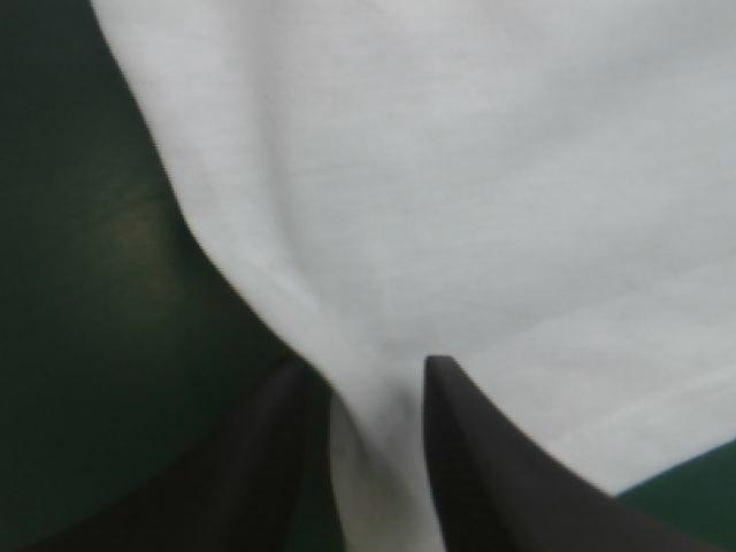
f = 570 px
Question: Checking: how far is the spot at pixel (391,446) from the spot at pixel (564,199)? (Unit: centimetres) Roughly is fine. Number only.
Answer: 7

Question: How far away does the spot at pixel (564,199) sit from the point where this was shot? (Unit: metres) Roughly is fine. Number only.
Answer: 0.14

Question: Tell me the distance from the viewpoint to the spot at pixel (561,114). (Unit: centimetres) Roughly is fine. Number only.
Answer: 13

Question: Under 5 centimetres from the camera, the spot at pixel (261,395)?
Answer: no

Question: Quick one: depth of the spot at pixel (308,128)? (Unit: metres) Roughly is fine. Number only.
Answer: 0.13

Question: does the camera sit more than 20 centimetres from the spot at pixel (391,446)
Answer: no

